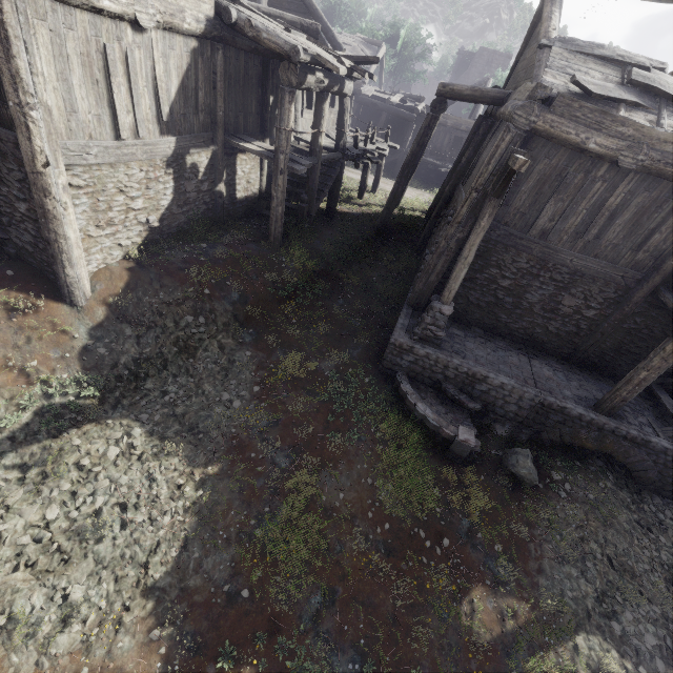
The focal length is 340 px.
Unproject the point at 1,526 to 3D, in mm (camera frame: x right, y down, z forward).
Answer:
(-5466, 3098, 5492)

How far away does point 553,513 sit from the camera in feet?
25.2

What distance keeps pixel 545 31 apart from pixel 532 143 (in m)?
3.43

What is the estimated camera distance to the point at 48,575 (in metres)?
5.25

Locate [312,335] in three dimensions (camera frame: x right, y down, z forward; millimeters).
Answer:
(-705, -16, 10023)

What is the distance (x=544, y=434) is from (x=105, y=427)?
10.4 m

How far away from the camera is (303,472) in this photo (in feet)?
23.6

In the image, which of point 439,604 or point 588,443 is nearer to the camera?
point 439,604

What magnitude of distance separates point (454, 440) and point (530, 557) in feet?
8.83

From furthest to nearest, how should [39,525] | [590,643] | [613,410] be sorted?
[613,410], [590,643], [39,525]

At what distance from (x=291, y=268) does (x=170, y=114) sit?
196 inches

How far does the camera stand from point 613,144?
295 inches

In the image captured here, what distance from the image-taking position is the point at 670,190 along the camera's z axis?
25.4ft

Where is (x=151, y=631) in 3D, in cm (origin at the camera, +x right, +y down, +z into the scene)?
(-279, 446, 509)

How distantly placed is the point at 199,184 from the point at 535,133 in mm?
8920

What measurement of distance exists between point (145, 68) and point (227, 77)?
2.84 metres

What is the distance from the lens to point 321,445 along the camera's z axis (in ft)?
25.5

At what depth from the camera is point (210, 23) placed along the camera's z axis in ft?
26.8

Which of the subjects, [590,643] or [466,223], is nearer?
[590,643]

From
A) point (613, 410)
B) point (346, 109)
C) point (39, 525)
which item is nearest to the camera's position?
point (39, 525)

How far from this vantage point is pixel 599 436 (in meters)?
8.37

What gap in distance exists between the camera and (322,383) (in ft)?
29.3

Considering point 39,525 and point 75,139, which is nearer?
point 39,525
